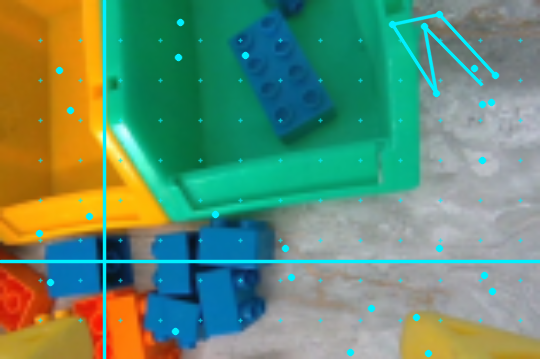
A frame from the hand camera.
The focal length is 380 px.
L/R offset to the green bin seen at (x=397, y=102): right 5.4 centimeters
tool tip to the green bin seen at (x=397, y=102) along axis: 6.5 centimeters
